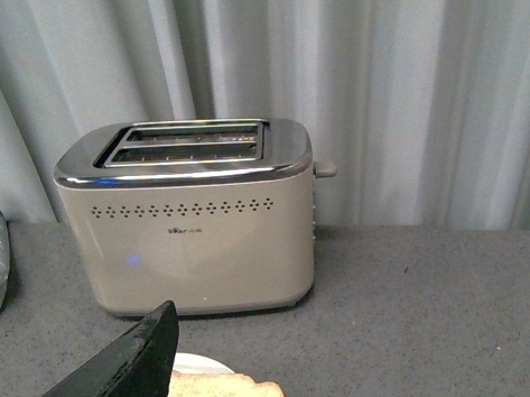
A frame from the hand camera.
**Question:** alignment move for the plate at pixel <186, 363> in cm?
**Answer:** 13.3 centimetres left, 27.0 centimetres down.

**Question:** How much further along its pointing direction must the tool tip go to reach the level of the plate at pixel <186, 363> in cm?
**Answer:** 22.1 centimetres.

